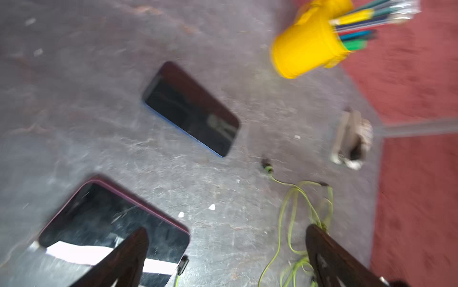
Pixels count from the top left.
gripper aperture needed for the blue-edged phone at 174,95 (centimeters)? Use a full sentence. The true width of the blue-edged phone at 174,95 is 6.8 centimeters.
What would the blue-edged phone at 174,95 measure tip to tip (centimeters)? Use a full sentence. The object referred to as the blue-edged phone at 174,95 is roughly 14.3 centimeters long.
